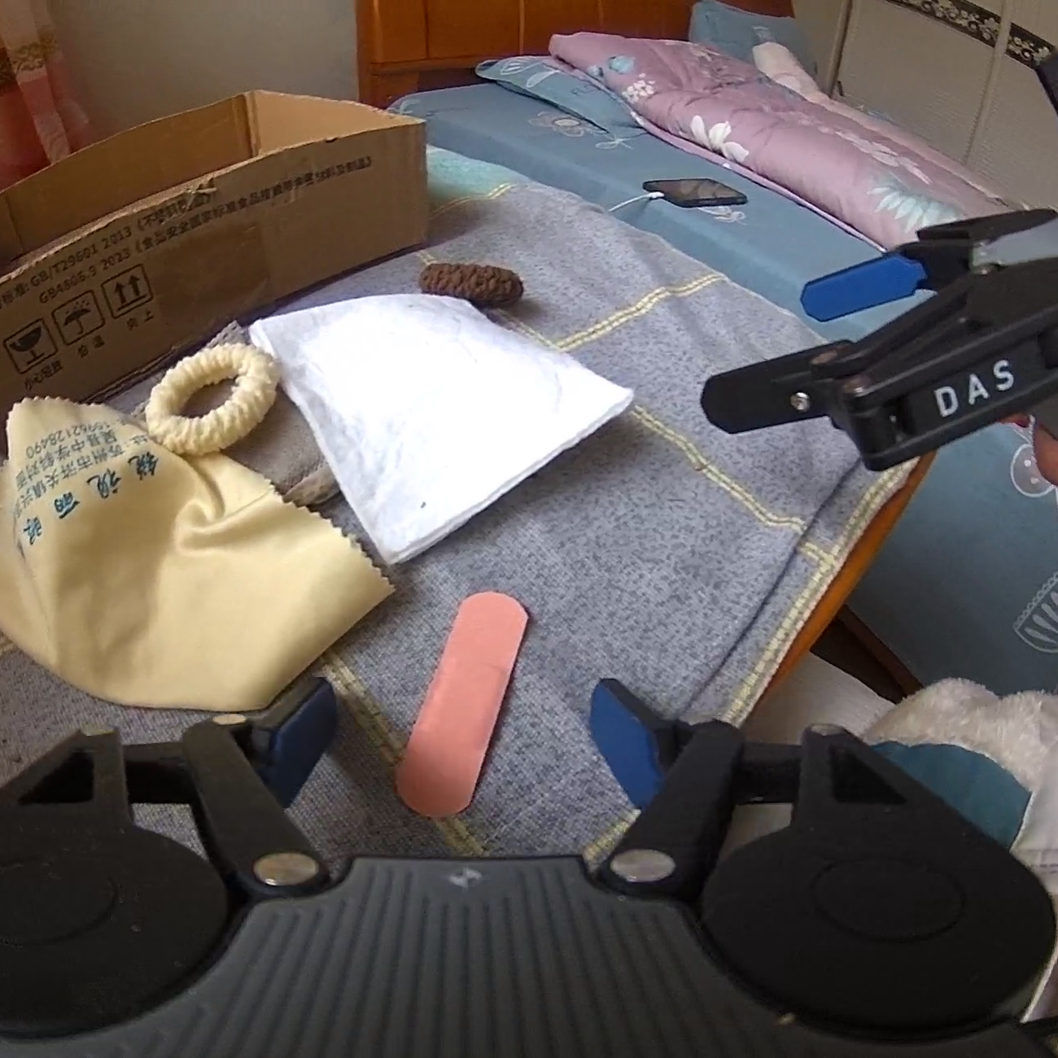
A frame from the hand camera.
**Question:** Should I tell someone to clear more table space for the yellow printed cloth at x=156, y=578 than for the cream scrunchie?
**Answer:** Yes.

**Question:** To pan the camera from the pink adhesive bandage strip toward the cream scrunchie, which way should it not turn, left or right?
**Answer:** Right.

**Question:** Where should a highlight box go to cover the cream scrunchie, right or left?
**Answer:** Left.

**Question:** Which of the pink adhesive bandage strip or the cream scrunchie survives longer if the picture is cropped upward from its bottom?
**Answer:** The cream scrunchie.

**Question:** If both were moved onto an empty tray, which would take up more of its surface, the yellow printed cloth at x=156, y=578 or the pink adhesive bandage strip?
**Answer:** The yellow printed cloth.

